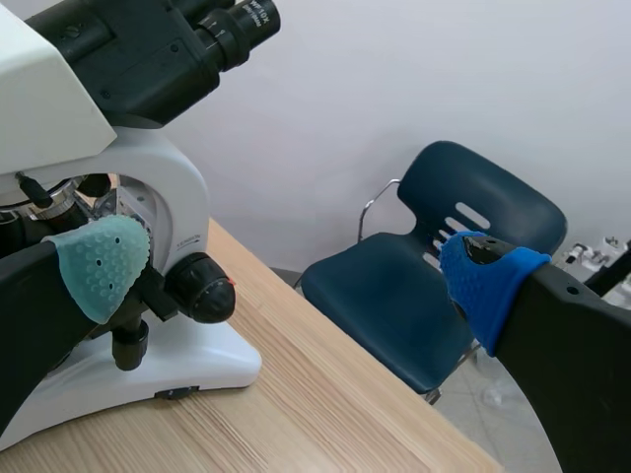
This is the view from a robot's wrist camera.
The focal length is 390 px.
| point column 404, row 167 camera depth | 49.4 in |
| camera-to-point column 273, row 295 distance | 21.8 in |
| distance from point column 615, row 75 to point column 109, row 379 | 54.4 in |
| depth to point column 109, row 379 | 13.3 in |
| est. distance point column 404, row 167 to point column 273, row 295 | 32.9 in |
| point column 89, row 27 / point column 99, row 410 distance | 13.3 in |
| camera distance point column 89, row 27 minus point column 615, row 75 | -34.4 in |
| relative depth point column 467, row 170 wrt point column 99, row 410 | 28.2 in |
